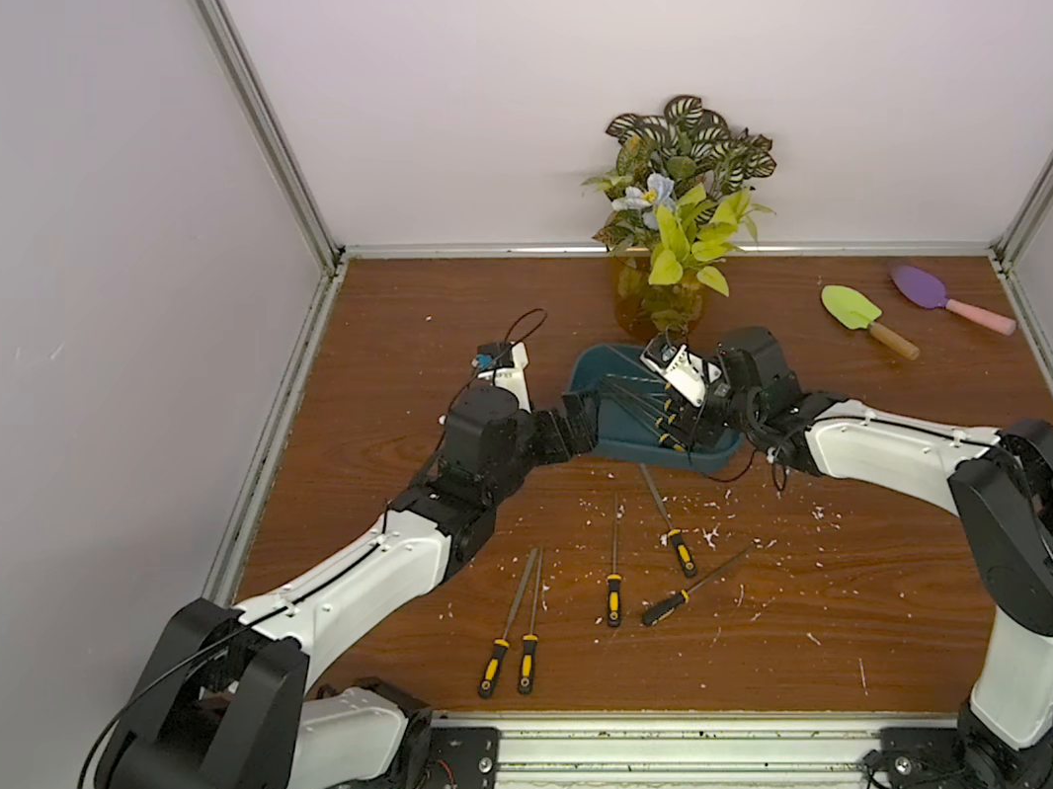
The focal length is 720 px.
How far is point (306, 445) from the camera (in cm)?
101.7
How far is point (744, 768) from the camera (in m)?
0.770
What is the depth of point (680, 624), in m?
0.847
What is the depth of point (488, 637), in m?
0.838
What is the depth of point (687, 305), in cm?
110.4
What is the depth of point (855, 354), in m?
1.110
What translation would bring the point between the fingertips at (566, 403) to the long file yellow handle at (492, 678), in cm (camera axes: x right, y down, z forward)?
-7.6, 29.9, -7.6
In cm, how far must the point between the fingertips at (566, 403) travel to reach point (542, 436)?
10.2
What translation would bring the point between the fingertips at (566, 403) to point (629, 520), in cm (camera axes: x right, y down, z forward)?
7.7, 16.0, 5.8
